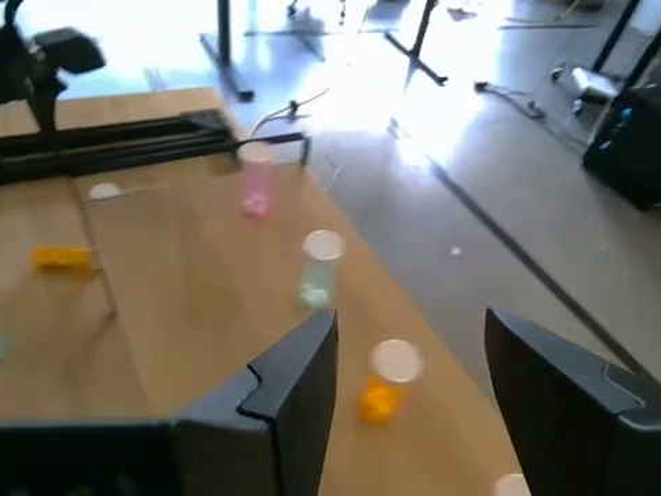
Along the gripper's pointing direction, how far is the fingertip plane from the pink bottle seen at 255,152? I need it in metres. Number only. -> 0.259
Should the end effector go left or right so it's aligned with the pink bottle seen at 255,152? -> left
